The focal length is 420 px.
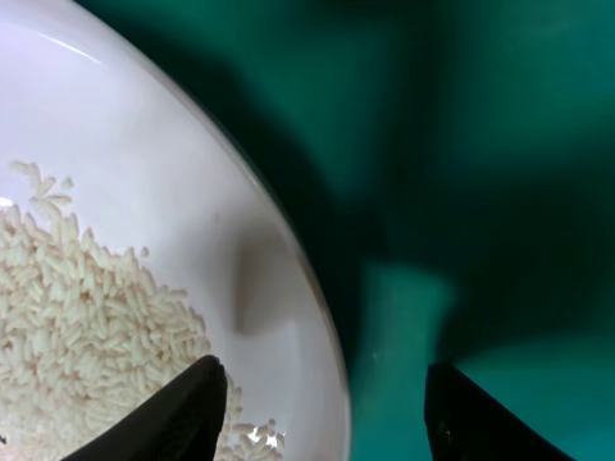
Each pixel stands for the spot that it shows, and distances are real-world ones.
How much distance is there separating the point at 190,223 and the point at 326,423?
6.3 centimetres

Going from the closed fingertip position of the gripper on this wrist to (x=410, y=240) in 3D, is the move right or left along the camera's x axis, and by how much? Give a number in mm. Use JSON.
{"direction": "right", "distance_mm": 19}

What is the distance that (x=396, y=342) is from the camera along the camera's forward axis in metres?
0.102

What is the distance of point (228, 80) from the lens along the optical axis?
8.7 cm

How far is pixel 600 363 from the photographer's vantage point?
91 millimetres

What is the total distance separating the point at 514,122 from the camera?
0.252 feet

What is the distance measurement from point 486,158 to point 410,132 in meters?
0.016

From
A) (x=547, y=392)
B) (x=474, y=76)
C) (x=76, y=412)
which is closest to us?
(x=474, y=76)

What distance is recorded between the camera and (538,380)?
9.7 centimetres

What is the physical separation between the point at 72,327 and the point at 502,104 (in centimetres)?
11.5

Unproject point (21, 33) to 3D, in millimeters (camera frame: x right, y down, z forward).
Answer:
(-61, -42, 91)

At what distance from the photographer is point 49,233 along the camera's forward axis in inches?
4.17

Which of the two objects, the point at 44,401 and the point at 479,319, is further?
the point at 44,401

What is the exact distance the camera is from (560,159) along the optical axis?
7.7cm

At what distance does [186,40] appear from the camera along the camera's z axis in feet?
0.282

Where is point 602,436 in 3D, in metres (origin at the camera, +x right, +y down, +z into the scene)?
(0.073, 0.051, 0.099)

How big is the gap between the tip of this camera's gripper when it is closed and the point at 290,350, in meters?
0.012

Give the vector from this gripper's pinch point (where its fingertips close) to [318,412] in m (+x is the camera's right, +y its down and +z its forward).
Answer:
(-0.001, 0.014, 0.014)

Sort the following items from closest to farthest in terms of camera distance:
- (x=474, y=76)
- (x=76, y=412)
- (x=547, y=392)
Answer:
(x=474, y=76) < (x=547, y=392) < (x=76, y=412)

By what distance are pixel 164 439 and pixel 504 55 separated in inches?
3.37

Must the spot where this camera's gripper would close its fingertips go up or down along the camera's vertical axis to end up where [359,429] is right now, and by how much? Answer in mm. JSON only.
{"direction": "down", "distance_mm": 22}

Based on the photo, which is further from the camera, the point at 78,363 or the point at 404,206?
the point at 78,363

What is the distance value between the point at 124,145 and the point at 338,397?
0.260 feet

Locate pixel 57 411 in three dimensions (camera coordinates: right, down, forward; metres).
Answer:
(-0.073, 0.053, 0.124)

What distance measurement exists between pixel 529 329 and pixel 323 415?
5.6 cm

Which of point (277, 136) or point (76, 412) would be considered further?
point (76, 412)

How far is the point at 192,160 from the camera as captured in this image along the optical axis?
9.1 cm
